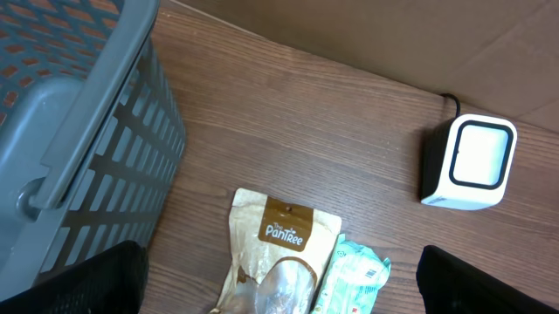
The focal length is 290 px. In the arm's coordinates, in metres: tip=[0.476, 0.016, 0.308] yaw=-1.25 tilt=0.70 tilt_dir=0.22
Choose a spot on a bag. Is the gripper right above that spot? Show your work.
Bag: at (279, 253)
Going straight down, the gripper lands at: (260, 235)
Gap right in the image ≈ 0.024 m
Gap up in the image ≈ -0.022 m
Image right, in the arm's axes = (cos(yaw), sin(yaw)) = (cos(-1.25), sin(-1.25)) = (0.315, -0.949)
Image up, in the arm's axes = (-sin(yaw), cos(yaw)) = (0.949, 0.315)
Move = gap right * image right + gap up * image up = 0.024 * (0.315, -0.949) + (-0.022) * (0.949, 0.315) = (-0.013, -0.030) m
New position = tip + move = (0.476, 0.016) + (-0.013, -0.030) = (0.463, -0.014) m
Length of the move = sqrt((-0.013)^2 + (-0.030)^2) = 0.033 m
Lined up (within 0.02 m)? 0.033 >= 0.02, so no
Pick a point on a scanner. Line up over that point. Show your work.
Scanner: at (468, 163)
Going straight down, the gripper lands at: (260, 235)
Gap right in the image ≈ 0.263 m
Gap up in the image ≈ 0.092 m
Image right, in the arm's axes = (cos(yaw), sin(yaw)) = (cos(-1.25), sin(-1.25)) = (0.315, -0.949)
Image up, in the arm's axes = (-sin(yaw), cos(yaw)) = (0.949, 0.315)
Move = gap right * image right + gap up * image up = 0.263 * (0.315, -0.949) + 0.092 * (0.949, 0.315) = (0.170, -0.221) m
New position = tip + move = (0.476, 0.016) + (0.170, -0.221) = (0.646, -0.205) m
Length of the move = sqrt(0.170^2 + (-0.221)^2) = 0.279 m
Already lined up (within 0.02 m)? 0.279 >= 0.02, so no
